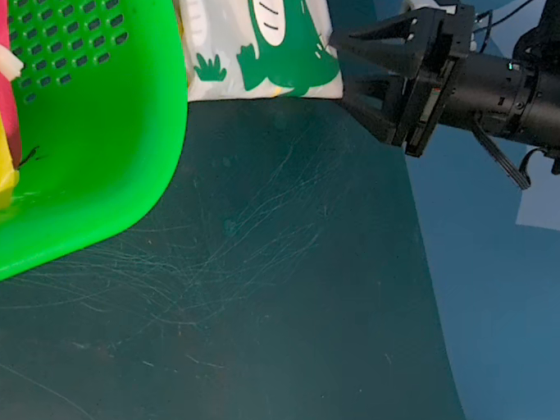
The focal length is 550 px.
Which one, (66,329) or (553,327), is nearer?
(66,329)

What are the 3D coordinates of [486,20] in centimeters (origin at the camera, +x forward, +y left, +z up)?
(65.9, -20.9, 19.0)

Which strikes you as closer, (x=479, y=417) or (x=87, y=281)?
(x=87, y=281)

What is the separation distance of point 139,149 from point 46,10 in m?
0.08

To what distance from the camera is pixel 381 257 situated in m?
0.57

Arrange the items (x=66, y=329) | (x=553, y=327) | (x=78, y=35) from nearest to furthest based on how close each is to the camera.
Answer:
(x=78, y=35) < (x=66, y=329) < (x=553, y=327)

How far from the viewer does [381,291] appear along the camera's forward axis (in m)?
0.56

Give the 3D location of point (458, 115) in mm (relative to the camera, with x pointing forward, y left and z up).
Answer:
(470, -130, 68)

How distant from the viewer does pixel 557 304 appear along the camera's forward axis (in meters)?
0.66

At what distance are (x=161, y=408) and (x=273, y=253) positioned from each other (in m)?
0.15

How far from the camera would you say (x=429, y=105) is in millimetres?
461

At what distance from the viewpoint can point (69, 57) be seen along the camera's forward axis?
0.767ft

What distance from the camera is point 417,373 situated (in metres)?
0.60

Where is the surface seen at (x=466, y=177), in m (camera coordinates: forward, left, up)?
(0.673, -0.194, 0.033)

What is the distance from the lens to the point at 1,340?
9.49 inches

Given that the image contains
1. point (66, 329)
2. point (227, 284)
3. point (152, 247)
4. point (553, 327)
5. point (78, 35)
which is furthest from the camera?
point (553, 327)

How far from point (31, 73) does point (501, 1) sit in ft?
1.79

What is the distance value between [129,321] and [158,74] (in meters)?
0.15

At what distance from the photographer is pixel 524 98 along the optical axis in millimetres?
455

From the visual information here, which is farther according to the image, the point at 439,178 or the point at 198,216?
the point at 439,178

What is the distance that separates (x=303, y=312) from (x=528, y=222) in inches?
12.51

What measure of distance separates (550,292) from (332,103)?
317mm

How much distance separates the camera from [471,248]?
68.6 centimetres
